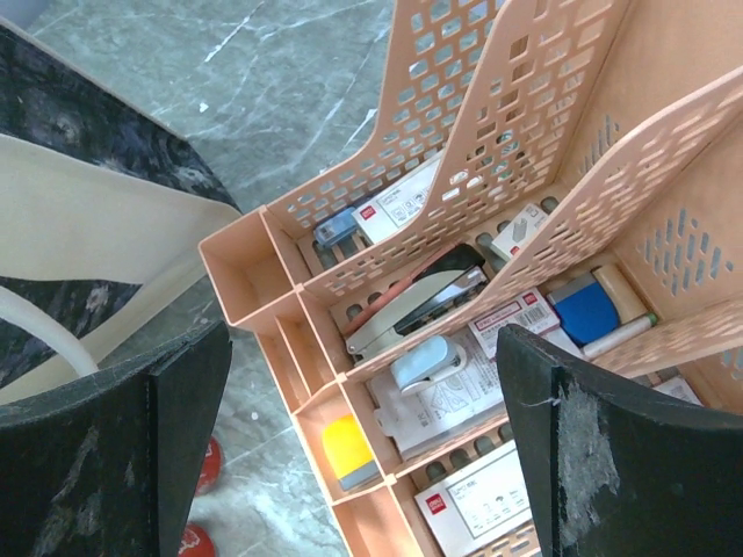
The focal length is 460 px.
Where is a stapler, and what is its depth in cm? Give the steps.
Pixel: (455, 279)
Endpoints: (351, 353), (483, 258)
Size in the image = √((483 - 351)² + (353 - 258)²) = 163 px
Actual size ≈ 14.5 cm
Depth = focal length × actual size / size in the image = 460 × 14.5 / 163 = 40.9 cm
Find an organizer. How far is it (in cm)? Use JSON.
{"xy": [601, 105], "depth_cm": 30.7}
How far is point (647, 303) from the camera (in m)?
0.39
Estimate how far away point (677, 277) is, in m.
0.33
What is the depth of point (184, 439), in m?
0.11
